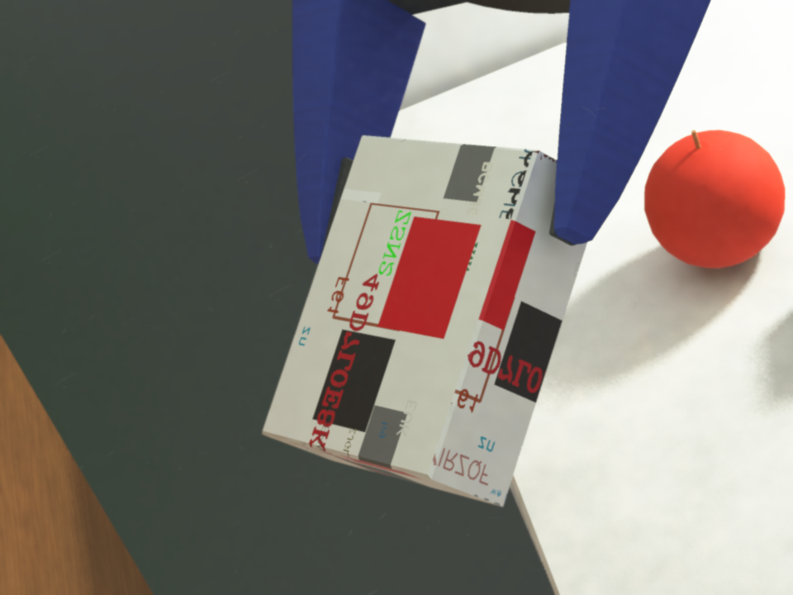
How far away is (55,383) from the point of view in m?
2.870

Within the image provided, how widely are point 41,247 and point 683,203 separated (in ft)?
7.292

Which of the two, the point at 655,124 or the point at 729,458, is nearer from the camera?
the point at 655,124

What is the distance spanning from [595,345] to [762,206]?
105mm

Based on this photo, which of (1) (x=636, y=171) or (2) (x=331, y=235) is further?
(1) (x=636, y=171)

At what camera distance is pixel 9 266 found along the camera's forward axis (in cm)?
313.7

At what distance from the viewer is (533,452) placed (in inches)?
39.57

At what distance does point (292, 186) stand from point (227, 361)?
14.52 inches

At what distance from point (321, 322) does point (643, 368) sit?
0.510m

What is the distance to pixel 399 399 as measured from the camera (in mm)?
504

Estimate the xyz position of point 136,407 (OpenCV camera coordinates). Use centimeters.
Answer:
(-33.6, 14.2, 276.6)

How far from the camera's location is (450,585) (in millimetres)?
2326

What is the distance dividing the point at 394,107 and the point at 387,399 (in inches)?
4.13

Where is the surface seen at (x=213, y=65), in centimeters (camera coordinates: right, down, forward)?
(-29.0, -36.8, 339.6)

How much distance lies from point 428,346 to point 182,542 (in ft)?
6.770

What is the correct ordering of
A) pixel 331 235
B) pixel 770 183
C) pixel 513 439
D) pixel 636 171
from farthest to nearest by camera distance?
1. pixel 636 171
2. pixel 770 183
3. pixel 331 235
4. pixel 513 439

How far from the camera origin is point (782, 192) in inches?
40.91

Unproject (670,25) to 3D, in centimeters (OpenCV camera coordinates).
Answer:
(6.4, -6.4, 50.3)

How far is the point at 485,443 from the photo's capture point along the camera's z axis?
0.498m

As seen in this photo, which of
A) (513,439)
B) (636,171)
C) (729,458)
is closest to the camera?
(513,439)

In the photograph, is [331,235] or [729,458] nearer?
[331,235]

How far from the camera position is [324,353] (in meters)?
0.530

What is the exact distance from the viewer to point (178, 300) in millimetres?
2923
